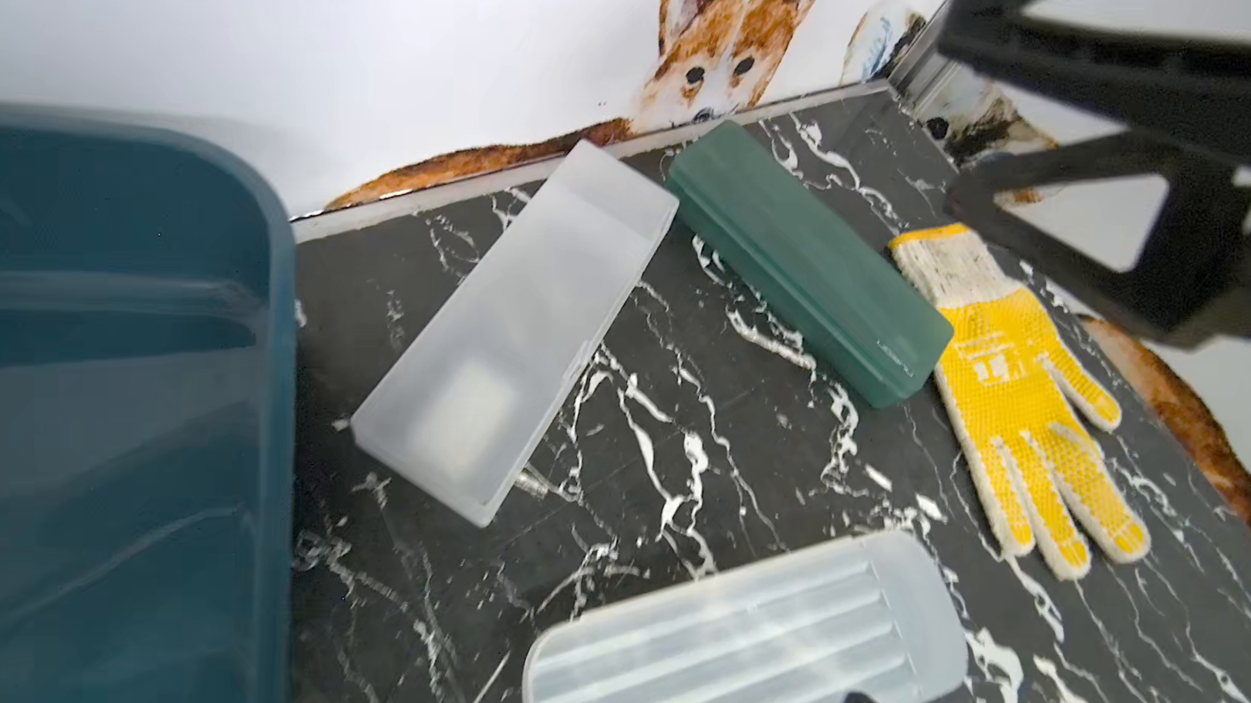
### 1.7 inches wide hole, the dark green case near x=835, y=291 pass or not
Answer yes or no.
no

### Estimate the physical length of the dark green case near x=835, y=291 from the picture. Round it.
8 inches

